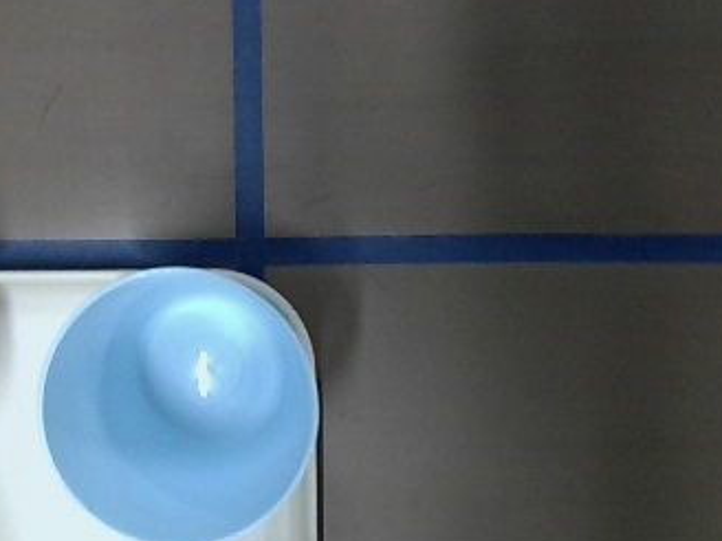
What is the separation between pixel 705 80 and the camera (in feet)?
1.18

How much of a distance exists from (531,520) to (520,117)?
14.2 cm

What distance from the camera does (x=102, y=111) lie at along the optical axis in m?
0.35

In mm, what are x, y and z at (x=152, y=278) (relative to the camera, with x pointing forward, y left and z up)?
(292, 60, -2)

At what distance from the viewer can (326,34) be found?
35.5 centimetres

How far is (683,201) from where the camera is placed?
36.1 centimetres

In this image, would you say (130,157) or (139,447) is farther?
(130,157)

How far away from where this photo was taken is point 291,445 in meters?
0.30

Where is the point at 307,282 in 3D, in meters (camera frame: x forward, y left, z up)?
(0.359, 0.019, -0.004)

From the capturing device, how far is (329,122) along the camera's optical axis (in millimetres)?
356

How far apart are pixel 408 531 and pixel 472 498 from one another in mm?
26

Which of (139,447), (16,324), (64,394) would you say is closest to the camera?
(64,394)

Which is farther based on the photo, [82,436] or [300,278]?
[300,278]

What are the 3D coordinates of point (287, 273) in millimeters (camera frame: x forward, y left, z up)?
(358, 26, -1)

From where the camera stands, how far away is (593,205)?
14.19 inches

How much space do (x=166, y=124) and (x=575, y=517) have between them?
200 millimetres

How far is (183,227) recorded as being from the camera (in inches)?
14.03

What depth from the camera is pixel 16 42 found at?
0.35 metres

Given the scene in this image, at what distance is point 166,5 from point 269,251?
92 millimetres

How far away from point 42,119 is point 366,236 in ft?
0.39

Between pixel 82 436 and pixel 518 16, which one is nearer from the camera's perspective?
pixel 82 436

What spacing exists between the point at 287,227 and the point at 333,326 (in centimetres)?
3.8

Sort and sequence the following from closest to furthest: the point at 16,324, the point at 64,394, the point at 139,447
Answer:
the point at 64,394, the point at 139,447, the point at 16,324
